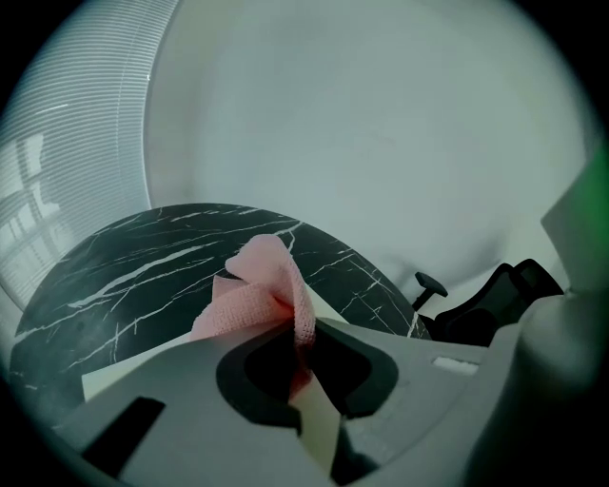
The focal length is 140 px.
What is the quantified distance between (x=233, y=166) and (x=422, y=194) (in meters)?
0.904

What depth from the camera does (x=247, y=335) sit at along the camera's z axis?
0.073 metres

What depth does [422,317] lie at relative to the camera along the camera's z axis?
0.558m

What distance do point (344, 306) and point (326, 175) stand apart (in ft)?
1.708

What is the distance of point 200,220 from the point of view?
305 millimetres

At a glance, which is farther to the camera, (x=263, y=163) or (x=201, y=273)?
(x=263, y=163)

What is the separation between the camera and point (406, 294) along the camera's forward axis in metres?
0.704

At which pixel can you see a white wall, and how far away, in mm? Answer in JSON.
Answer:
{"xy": [362, 124], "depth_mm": 430}

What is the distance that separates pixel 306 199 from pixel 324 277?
459mm

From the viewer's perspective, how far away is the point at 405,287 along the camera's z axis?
688mm

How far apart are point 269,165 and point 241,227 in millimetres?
440

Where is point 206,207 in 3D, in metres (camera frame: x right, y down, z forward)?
(-0.279, -0.106, 0.359)

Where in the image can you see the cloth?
[259, 300]

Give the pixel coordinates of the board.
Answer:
(321, 426)

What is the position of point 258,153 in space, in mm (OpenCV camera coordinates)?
(-219, -435, 601)

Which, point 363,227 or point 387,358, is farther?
point 363,227

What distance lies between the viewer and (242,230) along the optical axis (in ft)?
1.040

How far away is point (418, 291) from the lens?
0.675 m

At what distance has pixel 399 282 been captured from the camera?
0.684m

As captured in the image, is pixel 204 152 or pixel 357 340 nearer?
pixel 357 340
